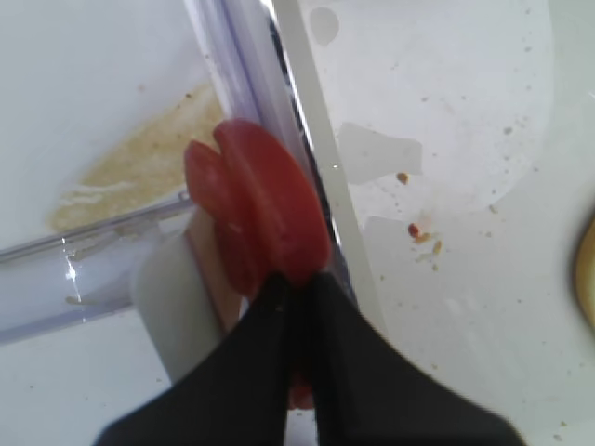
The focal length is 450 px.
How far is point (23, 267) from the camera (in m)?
0.165
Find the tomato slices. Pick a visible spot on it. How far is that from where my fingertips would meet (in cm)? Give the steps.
Where the fingertips would meet: at (302, 306), depth ≈ 12.1 cm
Tomato slices: at (256, 209), depth ≈ 11.9 cm
Forward = object depth - fingertip depth = 11.9 - 12.1 = -0.2 cm
Right of the fingertips ≈ -1.2 cm
Down from the fingertips ≈ -2.6 cm
Distance = √(forward² + right² + down²) = √((-0.2)² + (-1.2)² + (-2.6)²) = 2.9 cm
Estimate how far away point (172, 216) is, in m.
0.161
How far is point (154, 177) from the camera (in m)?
0.157
